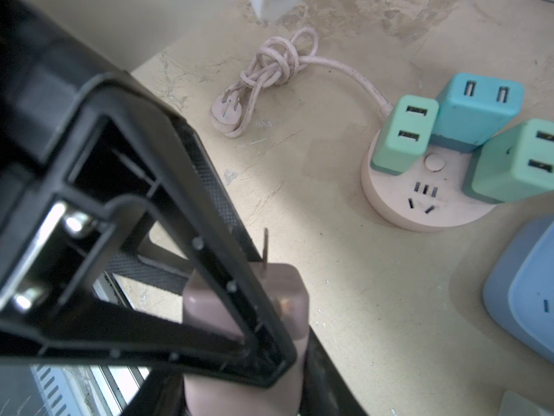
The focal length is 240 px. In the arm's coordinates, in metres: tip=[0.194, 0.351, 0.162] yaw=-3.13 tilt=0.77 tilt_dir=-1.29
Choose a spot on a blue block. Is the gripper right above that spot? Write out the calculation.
Blue block: at (481, 101)
Where the gripper would land: (239, 342)
Error right in the picture ≈ 0.145 m
Error up in the picture ≈ 0.125 m
Picture right, in the arm's axes = (cos(yaw), sin(yaw)) = (cos(-3.13), sin(-3.13)) = (-1.000, -0.012)
Picture up, in the arm's axes = (-sin(yaw), cos(yaw)) = (0.012, -1.000)
Move = error right × picture right + error up × picture up = 0.145 × (-1.000, -0.012) + 0.125 × (0.012, -1.000) = (-0.143, -0.127) m
Goal = tip + move = (0.194, 0.351) + (-0.143, -0.127) = (0.051, 0.224) m
Length of the move = √((-0.143)² + (-0.127)²) = 0.191 m
Lined up (within 0.02 m)? 0.191 ≥ 0.02, so no
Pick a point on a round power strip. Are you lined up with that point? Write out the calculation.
Round power strip: at (420, 199)
Where the gripper would land: (239, 342)
Error right in the picture ≈ 0.122 m
Error up in the picture ≈ 0.080 m
Picture right, in the arm's axes = (cos(yaw), sin(yaw)) = (cos(-3.13), sin(-3.13)) = (-1.000, -0.012)
Picture up, in the arm's axes = (-sin(yaw), cos(yaw)) = (0.012, -1.000)
Move = error right × picture right + error up × picture up = 0.122 × (-1.000, -0.012) + 0.080 × (0.012, -1.000) = (-0.121, -0.081) m
Goal = tip + move = (0.194, 0.351) + (-0.121, -0.081) = (0.073, 0.270) m
Length of the move = √((-0.121)² + (-0.081)²) = 0.146 m
Lined up (within 0.02 m)? 0.146 ≥ 0.02, so no
